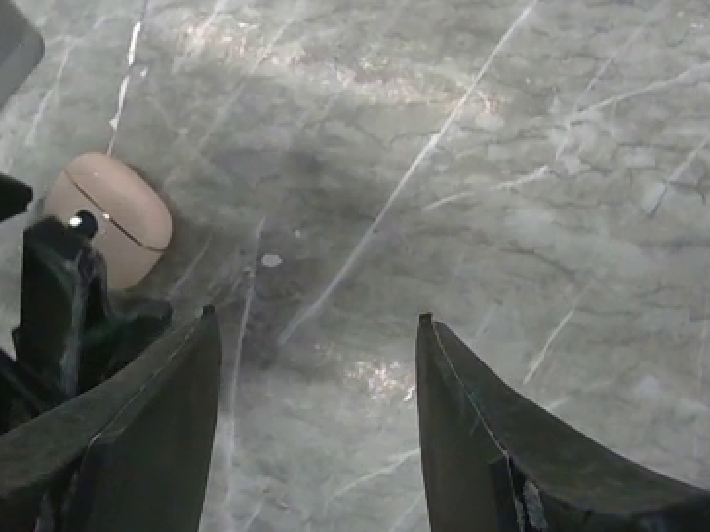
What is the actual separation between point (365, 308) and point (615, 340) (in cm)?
8.9

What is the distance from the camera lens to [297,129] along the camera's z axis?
0.296 m

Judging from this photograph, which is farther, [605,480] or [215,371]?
[215,371]

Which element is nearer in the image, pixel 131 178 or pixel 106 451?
pixel 106 451

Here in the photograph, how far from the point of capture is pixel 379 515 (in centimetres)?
29.0

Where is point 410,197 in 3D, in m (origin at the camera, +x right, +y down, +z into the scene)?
(0.020, -0.025, 0.283)

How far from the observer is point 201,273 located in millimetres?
310

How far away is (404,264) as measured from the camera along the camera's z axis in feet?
0.933

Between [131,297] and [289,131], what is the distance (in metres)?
0.091

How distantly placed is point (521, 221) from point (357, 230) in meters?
0.061

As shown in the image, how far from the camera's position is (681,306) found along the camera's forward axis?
256 millimetres

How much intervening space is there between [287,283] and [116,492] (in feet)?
0.703

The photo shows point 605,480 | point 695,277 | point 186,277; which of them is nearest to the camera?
point 605,480

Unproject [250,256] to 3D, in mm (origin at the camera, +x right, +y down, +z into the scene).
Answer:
(-41, -4, 303)

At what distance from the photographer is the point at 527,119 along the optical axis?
270 mm

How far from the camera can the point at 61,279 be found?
0.641 feet

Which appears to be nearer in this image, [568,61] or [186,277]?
[568,61]

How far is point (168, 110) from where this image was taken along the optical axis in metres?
0.313

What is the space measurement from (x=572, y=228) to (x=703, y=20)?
8.1 cm

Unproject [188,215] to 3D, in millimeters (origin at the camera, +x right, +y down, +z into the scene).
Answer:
(-68, -21, 311)

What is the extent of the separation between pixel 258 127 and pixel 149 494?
0.219 metres

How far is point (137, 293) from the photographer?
31.8 centimetres

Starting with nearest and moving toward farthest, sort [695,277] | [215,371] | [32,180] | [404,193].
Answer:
1. [215,371]
2. [695,277]
3. [404,193]
4. [32,180]
